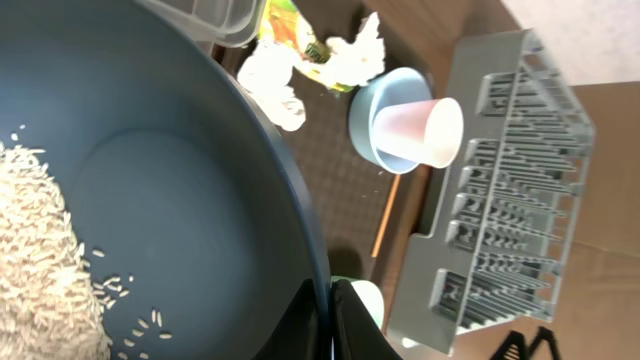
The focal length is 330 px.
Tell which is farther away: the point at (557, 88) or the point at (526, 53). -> The point at (557, 88).
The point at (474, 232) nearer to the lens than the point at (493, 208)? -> Yes.
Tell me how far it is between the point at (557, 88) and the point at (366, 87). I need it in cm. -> 41.5 cm.
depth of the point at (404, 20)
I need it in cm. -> 42.2 cm.
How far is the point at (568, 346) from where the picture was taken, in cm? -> 78.1 cm.
